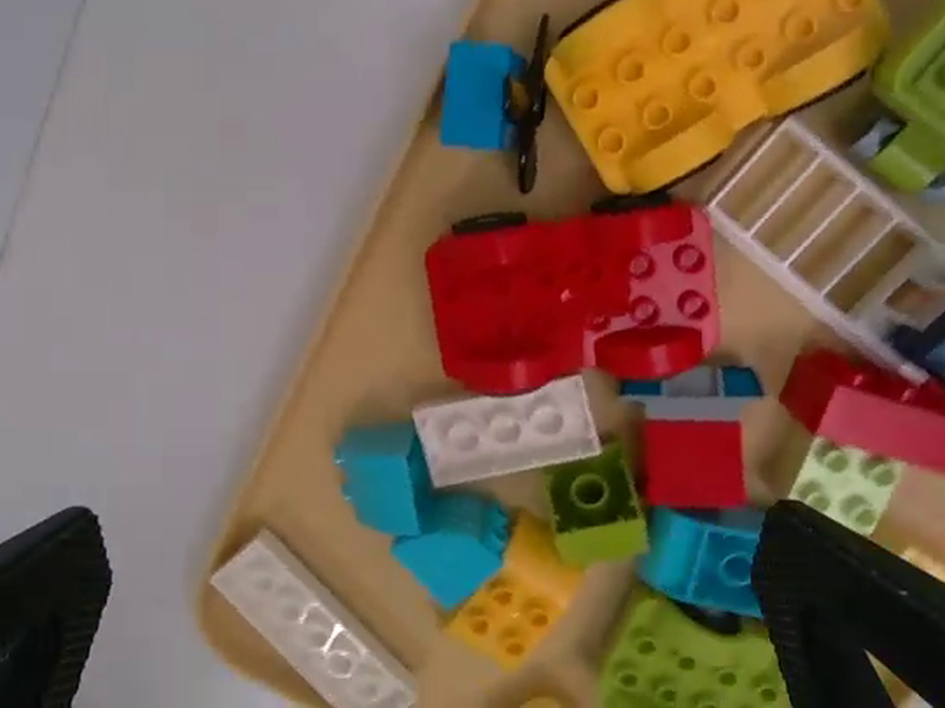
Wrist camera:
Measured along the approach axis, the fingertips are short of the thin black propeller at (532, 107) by 162 millimetres.
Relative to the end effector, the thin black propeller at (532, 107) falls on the right.
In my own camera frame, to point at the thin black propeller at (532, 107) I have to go up.
